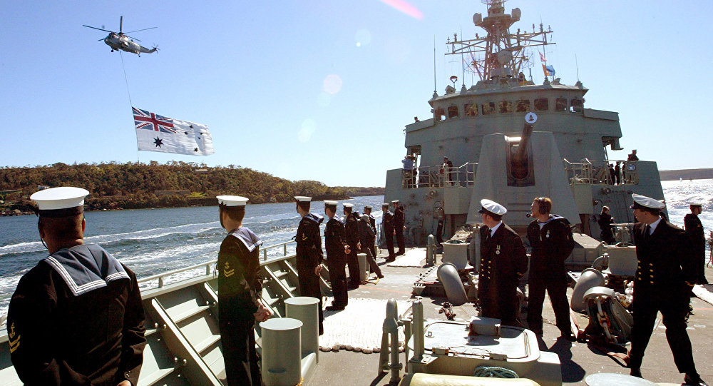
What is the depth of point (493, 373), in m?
2.229
